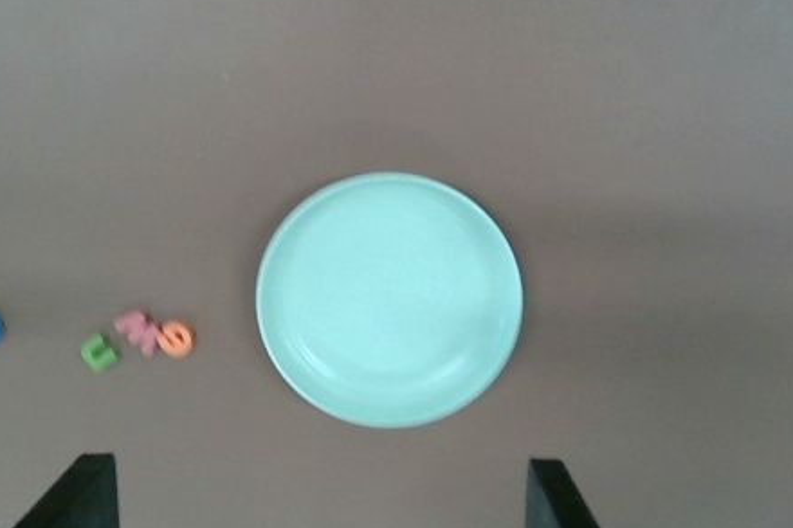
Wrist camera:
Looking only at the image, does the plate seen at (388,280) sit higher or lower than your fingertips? higher
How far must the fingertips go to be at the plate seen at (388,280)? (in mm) 374 mm
